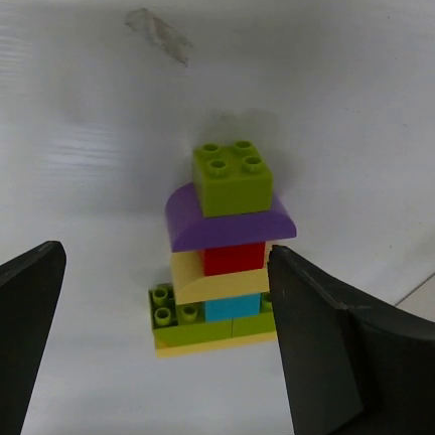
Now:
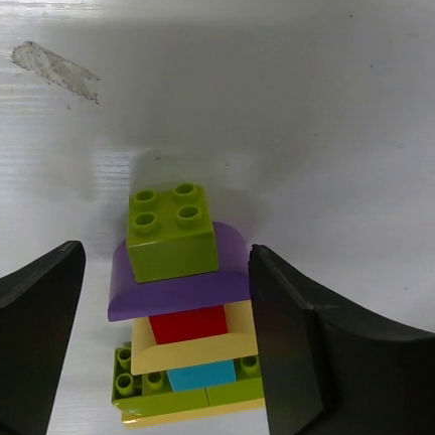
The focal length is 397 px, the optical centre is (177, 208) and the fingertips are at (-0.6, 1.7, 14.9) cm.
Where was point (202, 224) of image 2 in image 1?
[263, 170]
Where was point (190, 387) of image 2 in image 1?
[221, 318]
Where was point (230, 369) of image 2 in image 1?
[256, 302]
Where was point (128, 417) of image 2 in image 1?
[161, 346]
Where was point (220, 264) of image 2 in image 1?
[271, 205]
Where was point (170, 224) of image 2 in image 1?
[237, 169]
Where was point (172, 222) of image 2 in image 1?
[239, 168]
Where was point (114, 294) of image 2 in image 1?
[183, 228]
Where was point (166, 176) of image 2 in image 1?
[226, 133]
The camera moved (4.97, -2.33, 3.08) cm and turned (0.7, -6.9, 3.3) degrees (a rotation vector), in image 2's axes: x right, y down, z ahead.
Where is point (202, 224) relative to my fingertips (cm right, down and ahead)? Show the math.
In image 1: (263, 170)
Lens distortion: small
Corrected for the turn = (263, 170) rotated by (-0.7, 6.9, -3.3) degrees = (312, 167)
Disparity in x = 312 - 202 = 110 px
Pixels from centre = 312 - 177 = 135 px
Depth = (focal length · move right - pixels from centre · move ahead) / disparity = (397 · 4.97 - 135 · 3.08) / 110 = (1973.09 - 415.8) / 110 = 1557.29 / 110 = 14.2 cm
Right of the camera = (x - centre x) · depth / focal length = (202 - 177) · 14.2 / 397 = 0.9 cm
Down from the camera = (y - centre y) · depth / focal length = (224 - 208) · 14.2 / 397 = 0.6 cm
Offset = (right, down, depth) - fingertips = (0.9, 0.6, 14.2) - (-0.6, 1.7, 14.9) = (1.5, -1.1, -0.7) cm
Between the fingers? maybe
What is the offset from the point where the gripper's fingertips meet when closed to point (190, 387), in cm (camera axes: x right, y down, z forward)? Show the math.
In image 1: (221, 318)
Lens distortion: small
Corrected for the turn = (221, 318) rotated by (-0.7, 6.9, -3.3) degrees = (277, 322)
Disparity in x = 277 - 190 = 87 px
Pixels from centre = 277 - 177 = 100 px
Depth = (focal length · move right - pixels from centre · move ahead) / disparity = (397 · 4.97 - 100 · 3.08) / 87 = (1973.09 - 308) / 87 = 1665.09 / 87 = 19.1 cm
Right of the camera = (x - centre x) · depth / focal length = (190 - 177) · 19.1 / 397 = 0.6 cm
Down from the camera = (y - centre y) · depth / focal length = (387 - 208) · 19.1 / 397 = 8.6 cm
Offset = (right, down, depth) - fingertips = (0.6, 8.6, 19.1) - (-0.6, 1.7, 14.9) = (1.2, 6.9, 4.2) cm
Between the fingers? no
